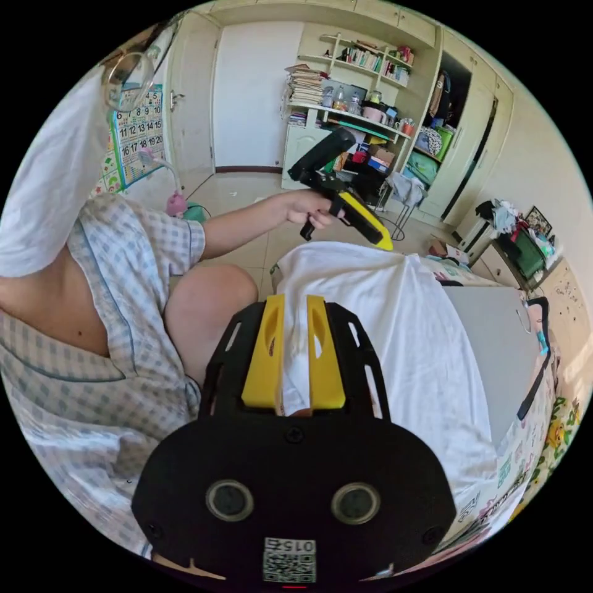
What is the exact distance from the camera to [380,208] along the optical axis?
1.857m

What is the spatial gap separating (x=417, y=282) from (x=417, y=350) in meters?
0.158

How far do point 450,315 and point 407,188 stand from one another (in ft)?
4.696

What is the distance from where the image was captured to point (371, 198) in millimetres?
1779

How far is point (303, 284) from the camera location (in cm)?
30.5

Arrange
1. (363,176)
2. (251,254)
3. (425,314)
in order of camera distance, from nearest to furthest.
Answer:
1. (425,314)
2. (251,254)
3. (363,176)

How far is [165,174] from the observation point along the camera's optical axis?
1.056 metres

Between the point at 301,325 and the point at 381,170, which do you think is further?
the point at 381,170

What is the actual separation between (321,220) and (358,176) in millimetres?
2498

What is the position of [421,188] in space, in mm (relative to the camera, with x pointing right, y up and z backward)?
(1170, 1024, -1159)

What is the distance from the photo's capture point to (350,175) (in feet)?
6.805

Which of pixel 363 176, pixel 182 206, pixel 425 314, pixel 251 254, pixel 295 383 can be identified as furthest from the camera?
pixel 363 176

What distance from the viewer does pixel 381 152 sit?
1.437 m

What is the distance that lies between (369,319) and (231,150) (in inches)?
112.60

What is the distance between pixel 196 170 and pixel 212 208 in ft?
2.608

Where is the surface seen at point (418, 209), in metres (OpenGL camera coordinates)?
(1.745, 1.271, -1.904)

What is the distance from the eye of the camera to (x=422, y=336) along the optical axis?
0.267m

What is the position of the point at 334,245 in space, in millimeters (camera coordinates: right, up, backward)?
(88, 121, -373)

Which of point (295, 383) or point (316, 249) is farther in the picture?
point (316, 249)

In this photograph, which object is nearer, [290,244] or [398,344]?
[398,344]

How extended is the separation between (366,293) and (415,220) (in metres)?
2.542

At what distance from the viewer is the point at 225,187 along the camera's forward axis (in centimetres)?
182.2

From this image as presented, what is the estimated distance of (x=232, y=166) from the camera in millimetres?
2076
